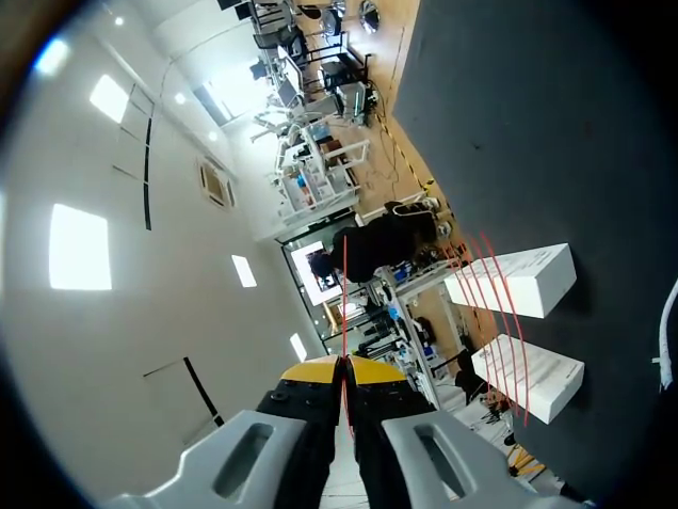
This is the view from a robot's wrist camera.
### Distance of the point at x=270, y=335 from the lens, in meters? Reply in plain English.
The z-distance from the camera to the point at x=270, y=335 is 3.633 meters.

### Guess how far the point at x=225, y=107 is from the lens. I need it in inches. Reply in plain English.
The estimated depth of the point at x=225, y=107 from the camera is 168.5 inches.

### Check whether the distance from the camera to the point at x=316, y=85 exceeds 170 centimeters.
yes

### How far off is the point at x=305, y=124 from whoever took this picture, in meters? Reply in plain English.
The distance between the lens and the point at x=305, y=124 is 2.410 meters.

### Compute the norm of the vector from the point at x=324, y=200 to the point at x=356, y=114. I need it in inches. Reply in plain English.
The 3D distance between the point at x=324, y=200 and the point at x=356, y=114 comes to 94.8 inches.

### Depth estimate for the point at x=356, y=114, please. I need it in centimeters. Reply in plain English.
The point at x=356, y=114 appears at a camera distance of 227.9 centimeters.

